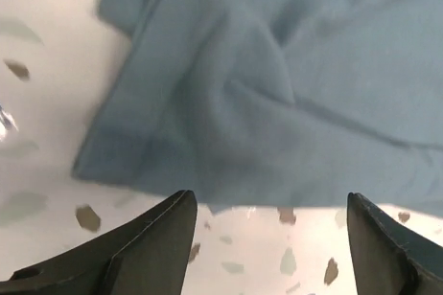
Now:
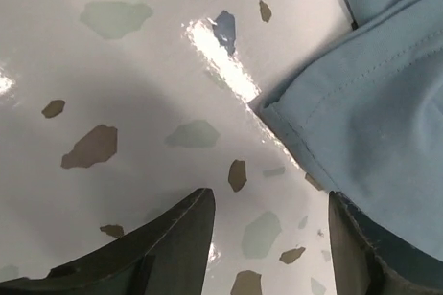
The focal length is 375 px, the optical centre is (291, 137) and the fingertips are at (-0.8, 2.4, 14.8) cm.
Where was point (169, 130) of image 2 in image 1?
out of view
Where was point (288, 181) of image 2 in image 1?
[139, 201]
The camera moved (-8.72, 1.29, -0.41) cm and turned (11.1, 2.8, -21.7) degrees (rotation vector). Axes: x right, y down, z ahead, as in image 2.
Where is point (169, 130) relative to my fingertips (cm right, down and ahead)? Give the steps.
Same point in image 1: out of view, so can't triangulate
Depth by eye ≈ 13.9 cm
Right of the camera = (x - centre x) * depth / focal length = (169 - 291) * 13.9 / 375 = -4.5 cm
Down from the camera = (y - centre y) * depth / focal length = (130 - 137) * 13.9 / 375 = -0.3 cm
Offset = (right, down, depth) - fingertips = (-4.5, -0.3, 13.9) - (-0.8, 2.4, 14.8) = (-3.7, -2.7, -0.9) cm
Between the fingers? no
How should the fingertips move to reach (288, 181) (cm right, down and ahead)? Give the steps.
Same point in image 1: (139, 201)
Lens distortion: small
With the camera's turn undone = (139, 201) rotated by (-11.1, -2.8, 21.7) degrees = (83, 210)
Parallax in x = 83 - 288 = -205 px
Pixels from centre = 83 - 291 = -208 px
Depth = (focal length * move right - pixels from centre * move ahead) / parallax = (375 * (-8.72) - (-208) * (-0.41)) / (-205) = (-3270 - 85.28) / (-205) = -3355.28 / (-205) = 16.4 cm
Right of the camera = (x - centre x) * depth / focal length = (288 - 291) * 16.4 / 375 = -0.1 cm
Down from the camera = (y - centre y) * depth / focal length = (181 - 137) * 16.4 / 375 = 1.9 cm
Offset = (right, down, depth) - fingertips = (-0.1, 1.9, 16.4) - (-0.8, 2.4, 14.8) = (0.7, -0.5, 1.6) cm
Between the fingers? maybe
